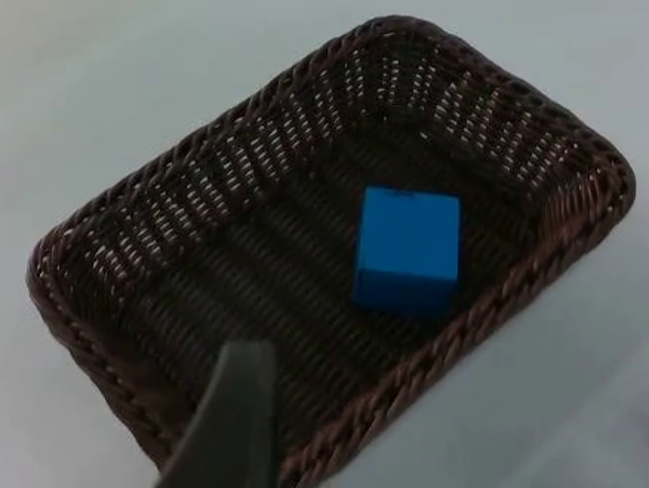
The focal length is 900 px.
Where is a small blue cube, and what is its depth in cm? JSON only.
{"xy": [408, 235], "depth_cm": 47.4}
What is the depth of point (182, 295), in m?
0.52
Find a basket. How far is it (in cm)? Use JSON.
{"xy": [224, 242], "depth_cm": 54.3}
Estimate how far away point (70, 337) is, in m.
0.45
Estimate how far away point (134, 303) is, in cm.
52.3
